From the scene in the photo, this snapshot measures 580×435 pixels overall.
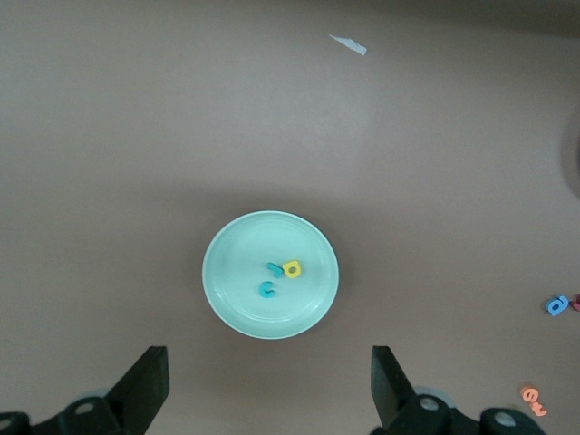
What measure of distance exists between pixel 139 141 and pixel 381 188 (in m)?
0.35

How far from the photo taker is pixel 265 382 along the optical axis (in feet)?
1.88

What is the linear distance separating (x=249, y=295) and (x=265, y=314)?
40 millimetres

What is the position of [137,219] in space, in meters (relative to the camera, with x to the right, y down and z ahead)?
(-0.229, -0.003, 0.516)

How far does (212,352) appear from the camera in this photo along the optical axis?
56.0cm

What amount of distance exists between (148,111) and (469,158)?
46.3 cm

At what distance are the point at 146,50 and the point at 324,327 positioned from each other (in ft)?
1.57

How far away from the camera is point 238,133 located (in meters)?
0.49

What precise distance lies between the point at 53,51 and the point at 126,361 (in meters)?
0.47

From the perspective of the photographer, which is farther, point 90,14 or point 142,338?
point 142,338

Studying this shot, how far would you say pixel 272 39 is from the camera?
47.2 centimetres

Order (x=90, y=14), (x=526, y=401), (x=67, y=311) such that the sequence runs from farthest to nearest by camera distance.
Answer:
(x=526, y=401) > (x=67, y=311) > (x=90, y=14)

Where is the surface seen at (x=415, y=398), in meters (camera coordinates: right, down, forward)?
(0.038, 0.054, 0.107)

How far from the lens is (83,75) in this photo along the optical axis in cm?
47.6

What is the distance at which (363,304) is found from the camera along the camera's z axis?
0.55 metres

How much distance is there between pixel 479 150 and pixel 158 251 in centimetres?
49.6

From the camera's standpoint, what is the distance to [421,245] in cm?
53.2

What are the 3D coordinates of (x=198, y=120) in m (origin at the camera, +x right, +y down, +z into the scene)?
(-0.131, -0.142, 0.490)

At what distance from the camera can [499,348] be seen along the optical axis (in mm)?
569

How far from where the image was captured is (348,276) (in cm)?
53.9

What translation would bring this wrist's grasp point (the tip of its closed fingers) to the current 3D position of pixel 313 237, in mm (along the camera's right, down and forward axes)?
(40, -38, 349)

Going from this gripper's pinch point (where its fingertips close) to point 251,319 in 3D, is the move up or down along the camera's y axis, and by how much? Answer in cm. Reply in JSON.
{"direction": "down", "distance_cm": 8.8}

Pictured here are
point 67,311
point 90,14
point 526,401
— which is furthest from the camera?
point 526,401

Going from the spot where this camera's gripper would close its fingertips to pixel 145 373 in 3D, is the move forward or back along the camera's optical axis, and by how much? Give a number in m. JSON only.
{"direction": "back", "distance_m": 0.037}

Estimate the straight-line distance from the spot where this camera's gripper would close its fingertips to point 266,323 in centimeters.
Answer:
38.8

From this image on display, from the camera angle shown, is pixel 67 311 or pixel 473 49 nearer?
pixel 473 49
